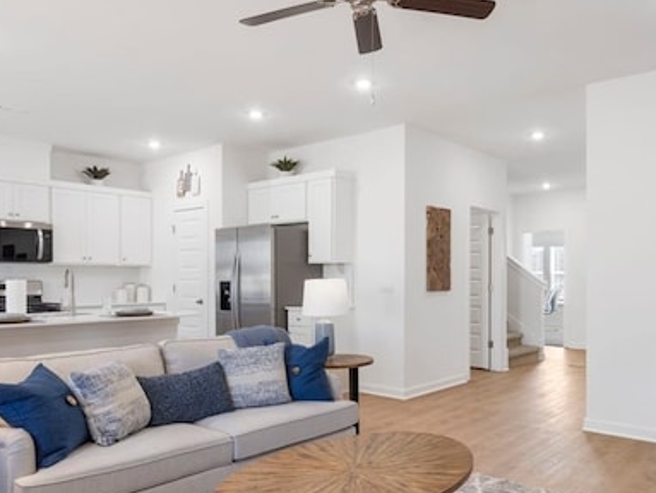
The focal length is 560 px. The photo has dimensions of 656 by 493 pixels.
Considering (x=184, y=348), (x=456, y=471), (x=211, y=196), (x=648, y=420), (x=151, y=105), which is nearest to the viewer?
(x=456, y=471)

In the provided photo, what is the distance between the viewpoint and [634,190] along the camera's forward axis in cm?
427

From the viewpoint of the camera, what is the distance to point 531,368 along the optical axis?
746 cm

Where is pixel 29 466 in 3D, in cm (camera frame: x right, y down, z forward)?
(-123, 91, 231)

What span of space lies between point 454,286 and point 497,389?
123 centimetres

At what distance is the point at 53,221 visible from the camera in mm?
6613

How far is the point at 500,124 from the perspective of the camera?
5.77 m

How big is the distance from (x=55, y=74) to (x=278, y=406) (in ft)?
10.2

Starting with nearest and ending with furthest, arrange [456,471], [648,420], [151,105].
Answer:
[456,471] < [648,420] < [151,105]

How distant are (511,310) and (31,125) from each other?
7.14m

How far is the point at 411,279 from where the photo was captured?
18.8 ft

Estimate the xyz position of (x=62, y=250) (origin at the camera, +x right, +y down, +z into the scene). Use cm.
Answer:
(-311, 7, 671)

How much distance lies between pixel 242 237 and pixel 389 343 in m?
1.96

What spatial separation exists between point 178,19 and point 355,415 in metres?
2.65

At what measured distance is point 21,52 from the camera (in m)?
4.05

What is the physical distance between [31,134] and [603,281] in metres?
5.90

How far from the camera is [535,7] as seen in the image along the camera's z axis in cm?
329

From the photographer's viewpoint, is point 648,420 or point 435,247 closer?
point 648,420

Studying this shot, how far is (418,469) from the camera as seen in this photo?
2.15m

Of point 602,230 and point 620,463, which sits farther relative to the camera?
point 602,230

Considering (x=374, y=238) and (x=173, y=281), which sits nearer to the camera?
(x=374, y=238)

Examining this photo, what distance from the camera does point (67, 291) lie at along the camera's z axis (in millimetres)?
6926

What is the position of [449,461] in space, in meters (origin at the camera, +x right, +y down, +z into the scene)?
(0.50, 0.88, 2.24)
